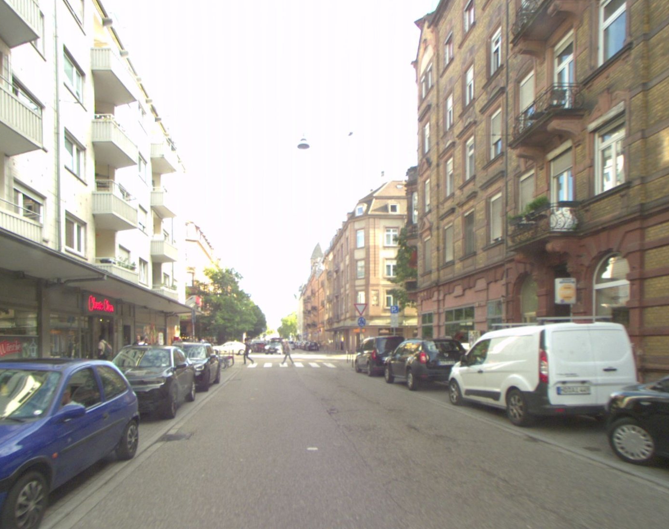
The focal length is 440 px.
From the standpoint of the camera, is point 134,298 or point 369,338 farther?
point 369,338

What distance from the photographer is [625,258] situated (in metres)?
12.2

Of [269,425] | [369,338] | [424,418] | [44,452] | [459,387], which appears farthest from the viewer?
[369,338]

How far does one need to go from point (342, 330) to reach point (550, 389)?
5170cm

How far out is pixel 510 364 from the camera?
323 inches

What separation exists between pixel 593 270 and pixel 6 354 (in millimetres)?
16475

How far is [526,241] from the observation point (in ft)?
49.0

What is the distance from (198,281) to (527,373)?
179ft

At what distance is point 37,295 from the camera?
12625mm

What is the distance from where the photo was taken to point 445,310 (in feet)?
78.2

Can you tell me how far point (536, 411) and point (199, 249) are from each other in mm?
60593

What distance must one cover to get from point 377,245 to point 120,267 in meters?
35.4

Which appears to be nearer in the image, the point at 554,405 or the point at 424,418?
the point at 554,405

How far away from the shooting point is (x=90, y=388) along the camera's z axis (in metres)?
4.56

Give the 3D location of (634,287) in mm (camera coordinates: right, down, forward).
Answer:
(7284, 687, 11809)

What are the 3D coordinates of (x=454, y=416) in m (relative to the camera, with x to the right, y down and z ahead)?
(2.62, 3.39, 9.62)

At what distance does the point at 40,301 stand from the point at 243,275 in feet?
163

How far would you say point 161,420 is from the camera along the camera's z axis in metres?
8.67

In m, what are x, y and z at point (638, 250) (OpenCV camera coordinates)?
(7.25, -0.21, 11.80)

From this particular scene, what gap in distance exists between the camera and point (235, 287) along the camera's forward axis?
183ft

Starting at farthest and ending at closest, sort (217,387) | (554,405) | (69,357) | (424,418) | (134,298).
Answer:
(134,298) → (69,357) → (217,387) → (424,418) → (554,405)

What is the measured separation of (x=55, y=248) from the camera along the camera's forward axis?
521 inches

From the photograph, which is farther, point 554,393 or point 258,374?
point 258,374
